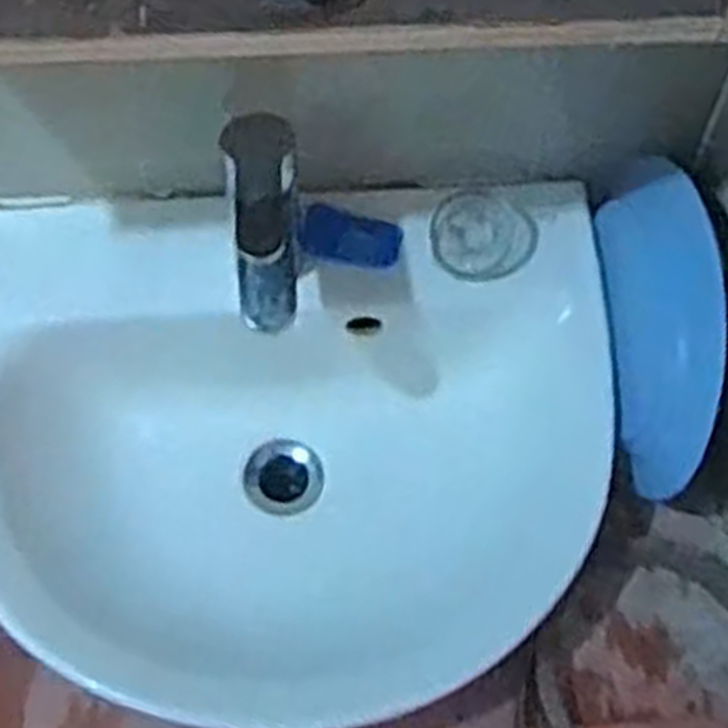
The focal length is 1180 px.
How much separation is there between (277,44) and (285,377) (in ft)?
1.254

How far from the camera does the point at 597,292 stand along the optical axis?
86.9 cm

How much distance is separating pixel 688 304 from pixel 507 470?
0.606 feet

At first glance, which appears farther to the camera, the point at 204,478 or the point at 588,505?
the point at 204,478

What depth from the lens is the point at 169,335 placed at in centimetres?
89.9

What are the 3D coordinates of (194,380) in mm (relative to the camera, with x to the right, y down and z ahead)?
(-131, 12, 915)

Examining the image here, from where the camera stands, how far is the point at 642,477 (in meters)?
0.817

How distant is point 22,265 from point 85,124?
11.8 centimetres

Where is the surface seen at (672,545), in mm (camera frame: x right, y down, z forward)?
(212, 124, 845)

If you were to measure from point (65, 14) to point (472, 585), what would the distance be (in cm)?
46.7

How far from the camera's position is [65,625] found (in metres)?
0.796

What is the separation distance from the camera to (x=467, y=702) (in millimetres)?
806

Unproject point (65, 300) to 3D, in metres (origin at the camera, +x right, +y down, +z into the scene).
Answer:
(-0.219, -0.046, 0.861)

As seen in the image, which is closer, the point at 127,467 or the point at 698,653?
the point at 698,653

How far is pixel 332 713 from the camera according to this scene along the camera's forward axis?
2.533 feet

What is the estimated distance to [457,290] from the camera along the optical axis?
0.889 meters

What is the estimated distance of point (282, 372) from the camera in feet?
3.019

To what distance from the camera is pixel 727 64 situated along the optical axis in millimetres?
837

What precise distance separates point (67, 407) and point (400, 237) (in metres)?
0.280

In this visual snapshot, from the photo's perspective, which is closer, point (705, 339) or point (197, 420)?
point (705, 339)

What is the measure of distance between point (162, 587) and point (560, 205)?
40.4cm
